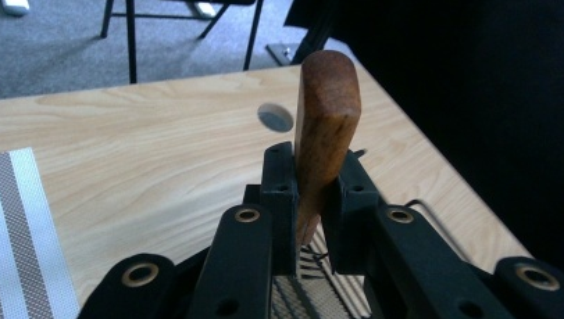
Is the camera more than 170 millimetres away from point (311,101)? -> No.
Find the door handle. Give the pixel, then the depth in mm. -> I'd need a view that shows the door handle, and this one doesn't.
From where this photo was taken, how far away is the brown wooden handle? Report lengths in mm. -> Approx. 69 millimetres.
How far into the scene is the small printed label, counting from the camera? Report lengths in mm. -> I can't answer that: there isn't a small printed label in the photo.
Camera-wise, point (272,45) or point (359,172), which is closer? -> Point (359,172).
